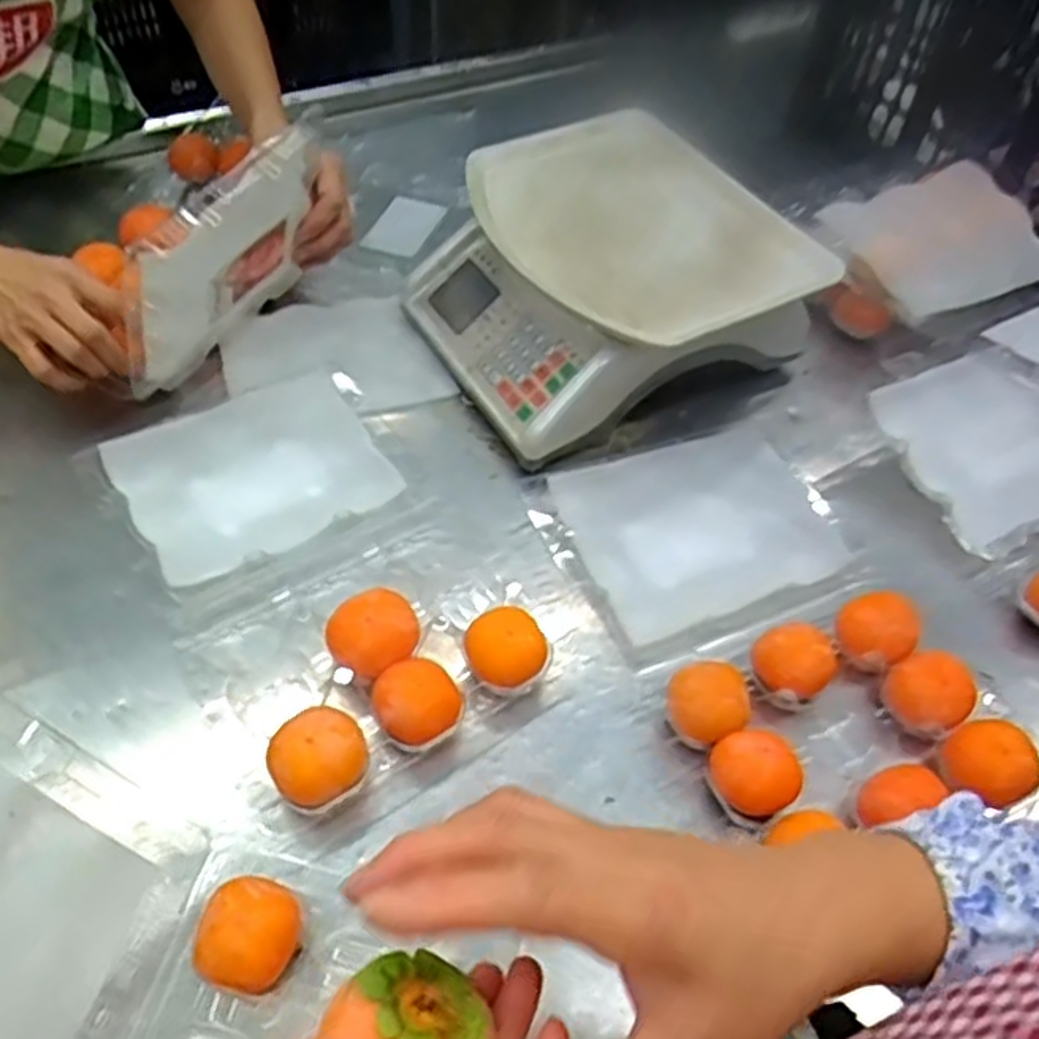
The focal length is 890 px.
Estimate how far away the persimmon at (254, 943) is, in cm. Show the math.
Edge pixels: (247, 875), (247, 996)
Actual size ≈ 6.3 cm
Size in the image = 996 - 875 = 121 px
Depth = focal length × actual size / size in the image = 890 × 6.3 / 121 = 46.3 cm
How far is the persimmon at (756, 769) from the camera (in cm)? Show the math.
Edge pixels: (707, 774), (804, 774)
Actual size ≈ 5.9 cm
Size in the image = 804 - 707 = 97 px
Depth = focal length × actual size / size in the image = 890 × 5.9 / 97 = 54.1 cm
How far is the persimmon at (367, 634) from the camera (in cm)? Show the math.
Edge pixels: (332, 657), (411, 606)
Actual size ≈ 6.2 cm
Size in the image = √((411 - 332)² + (657 - 606)²) = 94 px
Depth = focal length × actual size / size in the image = 890 × 6.2 / 94 = 58.7 cm
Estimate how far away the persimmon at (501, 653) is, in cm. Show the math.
Edge pixels: (506, 605), (506, 692)
Actual size ≈ 5.8 cm
Size in the image = 692 - 605 = 87 px
Depth = focal length × actual size / size in the image = 890 × 5.8 / 87 = 59.3 cm
